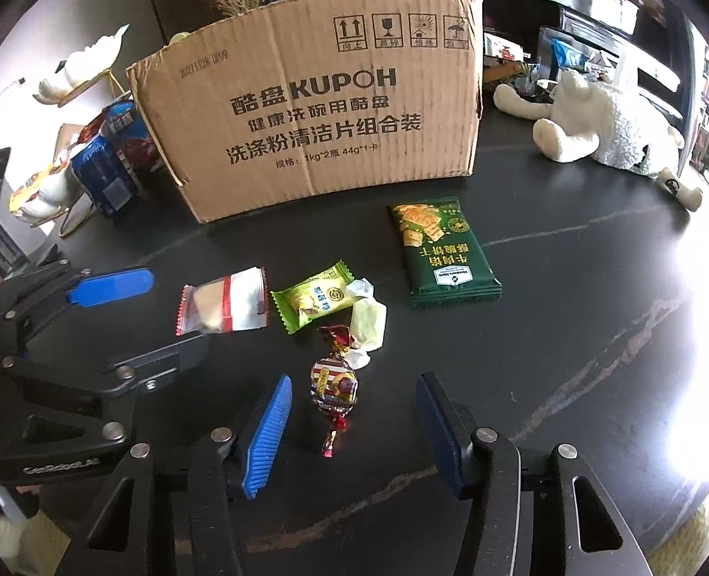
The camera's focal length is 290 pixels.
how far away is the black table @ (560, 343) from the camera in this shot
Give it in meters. 0.13m, roughly.
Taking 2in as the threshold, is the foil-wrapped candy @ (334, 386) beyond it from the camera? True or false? True
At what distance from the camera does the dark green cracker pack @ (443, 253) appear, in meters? Approximately 0.16m.
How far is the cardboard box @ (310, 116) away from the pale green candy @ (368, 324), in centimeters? It's about 13cm.
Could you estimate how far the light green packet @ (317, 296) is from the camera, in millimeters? The depth is 156mm.
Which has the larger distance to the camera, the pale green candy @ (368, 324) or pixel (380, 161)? The more distant is pixel (380, 161).
